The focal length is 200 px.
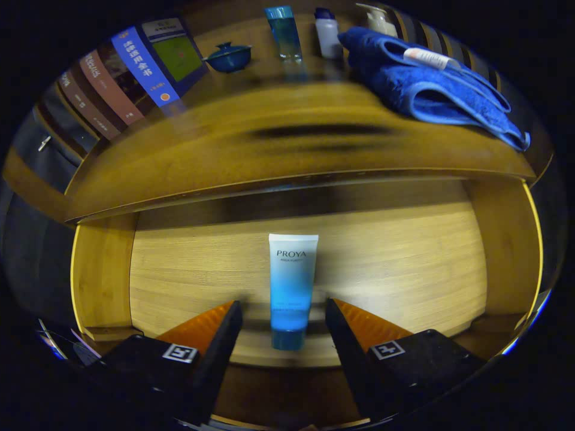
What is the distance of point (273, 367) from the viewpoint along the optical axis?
0.445ft

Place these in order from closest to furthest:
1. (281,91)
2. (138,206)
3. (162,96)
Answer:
(138,206)
(281,91)
(162,96)

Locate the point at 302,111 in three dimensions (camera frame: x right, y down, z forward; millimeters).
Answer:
(11, -85, 121)

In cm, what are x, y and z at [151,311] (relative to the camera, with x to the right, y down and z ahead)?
(-17.7, 14.2, 18.0)

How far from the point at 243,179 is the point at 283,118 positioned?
0.207 feet

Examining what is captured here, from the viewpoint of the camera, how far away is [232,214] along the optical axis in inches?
8.17

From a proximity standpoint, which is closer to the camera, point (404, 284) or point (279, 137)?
point (279, 137)

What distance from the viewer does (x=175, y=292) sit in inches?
7.26

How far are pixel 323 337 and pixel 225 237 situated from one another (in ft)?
0.495

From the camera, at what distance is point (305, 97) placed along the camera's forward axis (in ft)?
0.431

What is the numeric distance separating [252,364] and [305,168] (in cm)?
20.9

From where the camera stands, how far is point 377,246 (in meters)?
0.165

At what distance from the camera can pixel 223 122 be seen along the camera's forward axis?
0.429 ft

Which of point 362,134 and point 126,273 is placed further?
point 126,273

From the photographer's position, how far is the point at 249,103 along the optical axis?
0.140 meters

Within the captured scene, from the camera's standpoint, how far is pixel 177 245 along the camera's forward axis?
20.6cm

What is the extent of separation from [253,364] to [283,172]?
205 millimetres
